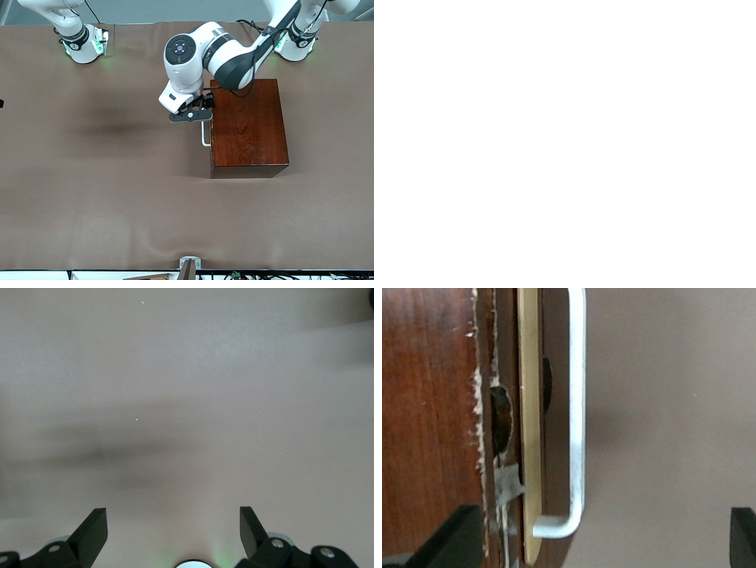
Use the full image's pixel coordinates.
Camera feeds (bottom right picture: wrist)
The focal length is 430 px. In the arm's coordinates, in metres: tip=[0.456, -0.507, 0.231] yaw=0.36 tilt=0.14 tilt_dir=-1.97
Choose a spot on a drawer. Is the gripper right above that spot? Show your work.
Drawer: at (530, 394)
Where the gripper would land: (645, 389)
Error right in the image: about -0.057 m
Error up in the image: about 0.034 m
Image right, in the arm's axes = (cos(yaw), sin(yaw)) = (cos(0.36), sin(0.36)) = (0.936, 0.352)
Image up, in the arm's axes = (-sin(yaw), cos(yaw)) = (-0.352, 0.936)
Move = error right * image right + error up * image up = -0.057 * (0.936, 0.352) + 0.034 * (-0.352, 0.936) = (-0.065, 0.012) m
Target = tip + move = (0.456, -0.507) + (-0.065, 0.012) = (0.391, -0.495) m
Distance to move = sqrt((-0.065)^2 + 0.012^2) = 0.066 m
Lined up (within 0.02 m)? 0.066 >= 0.02, so no
